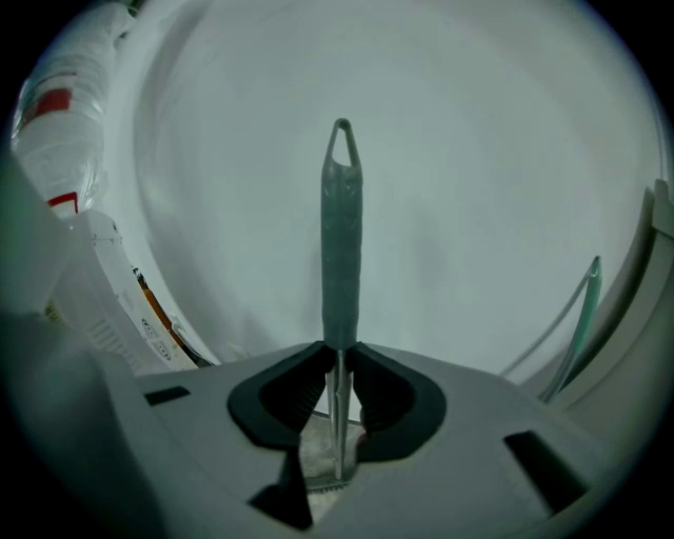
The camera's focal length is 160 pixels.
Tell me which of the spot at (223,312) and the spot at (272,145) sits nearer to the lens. Checking the spot at (223,312) against the spot at (272,145), the one with less depth is the spot at (272,145).
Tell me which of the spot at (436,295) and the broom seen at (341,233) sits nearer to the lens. Checking the spot at (436,295) against the broom seen at (341,233), the one with less depth is the broom seen at (341,233).
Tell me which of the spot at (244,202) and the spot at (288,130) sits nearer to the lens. Checking the spot at (244,202) against the spot at (288,130), the one with less depth is the spot at (288,130).
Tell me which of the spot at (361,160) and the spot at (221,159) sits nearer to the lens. Checking the spot at (361,160) against the spot at (221,159), the one with less depth is the spot at (361,160).
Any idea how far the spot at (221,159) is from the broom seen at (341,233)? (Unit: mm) A string stretched from the spot at (221,159) to the broom seen at (341,233) would measure 169 millimetres.
